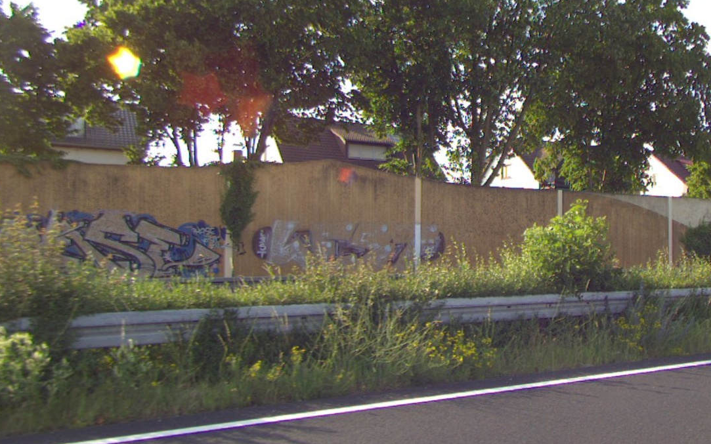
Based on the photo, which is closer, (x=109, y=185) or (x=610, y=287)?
(x=610, y=287)

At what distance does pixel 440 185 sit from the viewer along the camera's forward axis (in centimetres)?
2158

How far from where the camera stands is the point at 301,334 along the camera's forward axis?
6861 millimetres

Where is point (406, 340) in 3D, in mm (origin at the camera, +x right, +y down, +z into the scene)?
(510, 1135, 6399)

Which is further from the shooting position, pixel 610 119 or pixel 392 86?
pixel 610 119

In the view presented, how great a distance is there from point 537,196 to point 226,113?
1130cm

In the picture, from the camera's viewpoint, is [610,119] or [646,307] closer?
[646,307]

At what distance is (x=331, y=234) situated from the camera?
791 inches

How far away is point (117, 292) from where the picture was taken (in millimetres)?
6525

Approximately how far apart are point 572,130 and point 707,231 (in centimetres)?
756

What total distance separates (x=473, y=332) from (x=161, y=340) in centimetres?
339

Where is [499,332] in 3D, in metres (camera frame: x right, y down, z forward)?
(1.78, 1.32, 7.81)

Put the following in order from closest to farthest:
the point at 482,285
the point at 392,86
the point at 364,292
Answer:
the point at 364,292
the point at 482,285
the point at 392,86

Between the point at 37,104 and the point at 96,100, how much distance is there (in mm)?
3470

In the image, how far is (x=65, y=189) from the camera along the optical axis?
17.4m

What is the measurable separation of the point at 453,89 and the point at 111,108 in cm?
1248

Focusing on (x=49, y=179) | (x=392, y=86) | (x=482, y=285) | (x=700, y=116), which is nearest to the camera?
(x=482, y=285)

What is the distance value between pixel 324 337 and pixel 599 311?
3.96 metres

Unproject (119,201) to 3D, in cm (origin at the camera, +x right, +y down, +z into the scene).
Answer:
(-606, -50, 1790)

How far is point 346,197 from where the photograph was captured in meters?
20.3

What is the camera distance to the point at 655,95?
89.1ft

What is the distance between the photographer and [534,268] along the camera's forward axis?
820cm

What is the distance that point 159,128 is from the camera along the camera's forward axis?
22.7 meters
